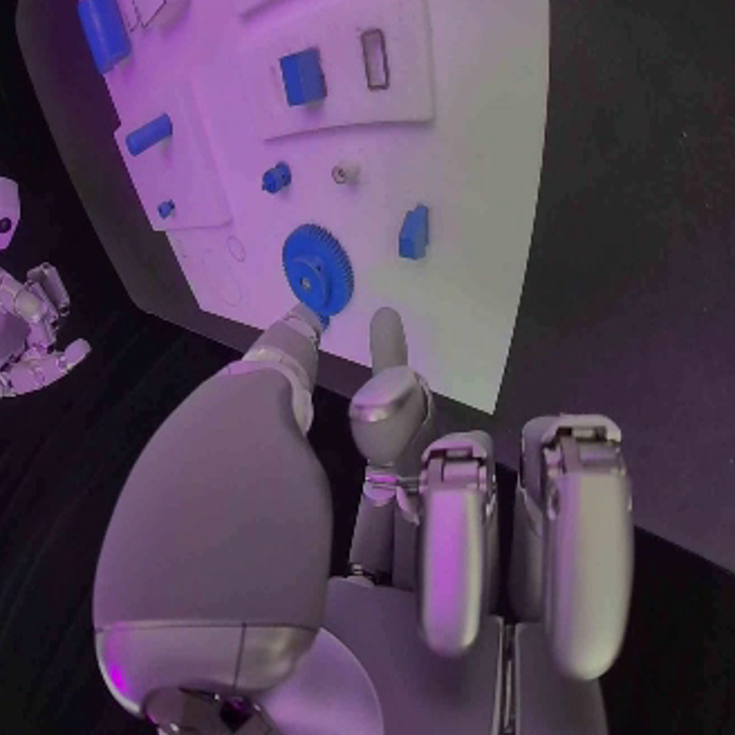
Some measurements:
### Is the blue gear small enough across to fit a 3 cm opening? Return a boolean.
False

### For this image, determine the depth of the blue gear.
~21.0 cm.

